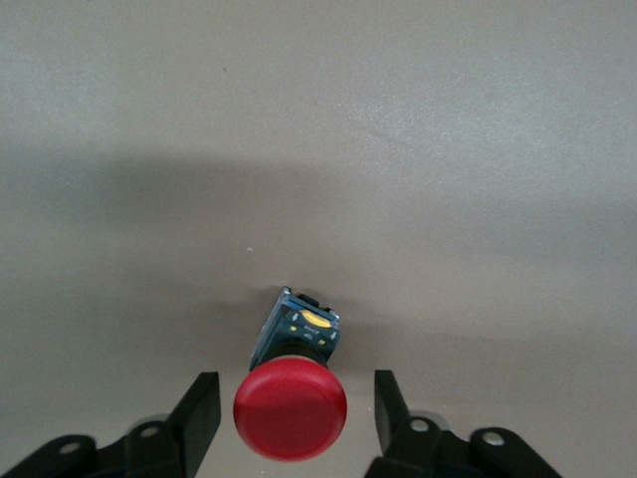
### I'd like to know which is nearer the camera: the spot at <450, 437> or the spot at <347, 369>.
The spot at <450, 437>

